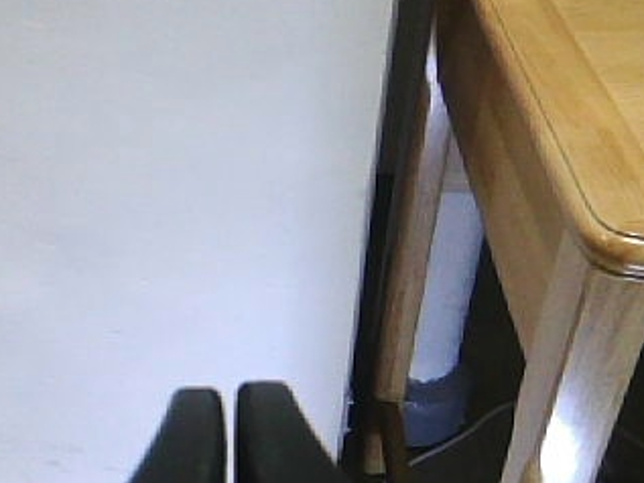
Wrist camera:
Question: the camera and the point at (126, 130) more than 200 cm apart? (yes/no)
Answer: no

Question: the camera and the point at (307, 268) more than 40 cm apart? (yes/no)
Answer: yes

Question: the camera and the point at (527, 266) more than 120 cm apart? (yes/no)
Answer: no

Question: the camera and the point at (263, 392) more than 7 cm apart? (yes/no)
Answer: yes

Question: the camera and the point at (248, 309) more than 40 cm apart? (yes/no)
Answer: yes

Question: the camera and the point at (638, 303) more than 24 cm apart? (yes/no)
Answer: yes

